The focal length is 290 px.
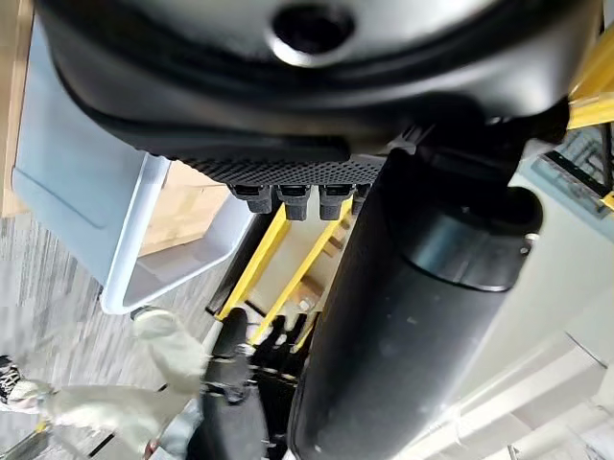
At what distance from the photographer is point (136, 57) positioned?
0.044 meters

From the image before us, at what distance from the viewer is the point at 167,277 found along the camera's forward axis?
0.594 metres

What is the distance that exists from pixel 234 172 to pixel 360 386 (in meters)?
0.068

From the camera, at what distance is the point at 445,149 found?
0.054m

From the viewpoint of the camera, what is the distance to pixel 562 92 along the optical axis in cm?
4.8

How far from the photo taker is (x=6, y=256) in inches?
31.51

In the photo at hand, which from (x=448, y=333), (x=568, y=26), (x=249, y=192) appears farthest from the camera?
(x=249, y=192)

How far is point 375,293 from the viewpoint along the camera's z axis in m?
0.064

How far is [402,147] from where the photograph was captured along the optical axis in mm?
60

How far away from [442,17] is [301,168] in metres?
0.047

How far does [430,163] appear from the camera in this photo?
0.183ft

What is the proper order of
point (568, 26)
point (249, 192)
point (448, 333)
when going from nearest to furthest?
point (568, 26)
point (448, 333)
point (249, 192)

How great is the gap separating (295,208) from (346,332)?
90 mm

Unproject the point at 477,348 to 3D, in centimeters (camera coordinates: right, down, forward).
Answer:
(3.6, 2.5, 6.6)

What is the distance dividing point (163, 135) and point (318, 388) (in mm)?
78

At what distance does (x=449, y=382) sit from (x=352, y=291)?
0.104ft

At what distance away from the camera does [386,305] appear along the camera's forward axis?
0.208 ft

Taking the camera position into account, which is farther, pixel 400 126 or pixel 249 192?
pixel 249 192

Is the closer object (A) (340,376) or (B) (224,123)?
(B) (224,123)

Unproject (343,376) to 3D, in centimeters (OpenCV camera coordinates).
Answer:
(0.6, 3.6, 7.6)

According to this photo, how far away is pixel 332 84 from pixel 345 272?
0.139 feet

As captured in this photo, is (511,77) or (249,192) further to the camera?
(249,192)

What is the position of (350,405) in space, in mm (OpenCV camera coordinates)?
(8, 45, 79)
